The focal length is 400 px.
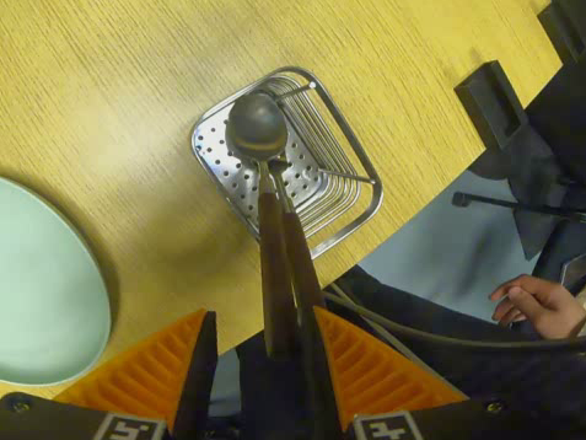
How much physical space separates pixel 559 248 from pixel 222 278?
93.2cm

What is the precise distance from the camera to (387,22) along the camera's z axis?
0.967 feet

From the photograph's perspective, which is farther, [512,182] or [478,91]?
[512,182]

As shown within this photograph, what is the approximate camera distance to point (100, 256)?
0.28 m

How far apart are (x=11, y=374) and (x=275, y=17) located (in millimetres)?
409

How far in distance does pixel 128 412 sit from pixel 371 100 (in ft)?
0.98

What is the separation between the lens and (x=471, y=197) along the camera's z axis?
135.9 cm

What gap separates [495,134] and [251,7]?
0.26 metres

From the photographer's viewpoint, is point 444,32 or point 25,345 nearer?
point 25,345

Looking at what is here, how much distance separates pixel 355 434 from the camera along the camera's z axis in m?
0.08

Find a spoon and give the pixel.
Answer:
(257, 127)

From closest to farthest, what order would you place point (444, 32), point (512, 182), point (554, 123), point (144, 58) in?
point (144, 58) → point (444, 32) → point (554, 123) → point (512, 182)

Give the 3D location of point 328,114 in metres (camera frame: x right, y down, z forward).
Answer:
(0.028, -0.091, 0.292)

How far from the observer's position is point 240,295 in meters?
0.31

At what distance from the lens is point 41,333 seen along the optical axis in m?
0.26

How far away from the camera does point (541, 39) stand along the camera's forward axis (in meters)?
0.35

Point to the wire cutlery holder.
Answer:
(344, 160)

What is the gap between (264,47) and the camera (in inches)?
10.74

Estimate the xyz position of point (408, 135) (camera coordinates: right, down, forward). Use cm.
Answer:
(10.0, -8.0, 32.4)
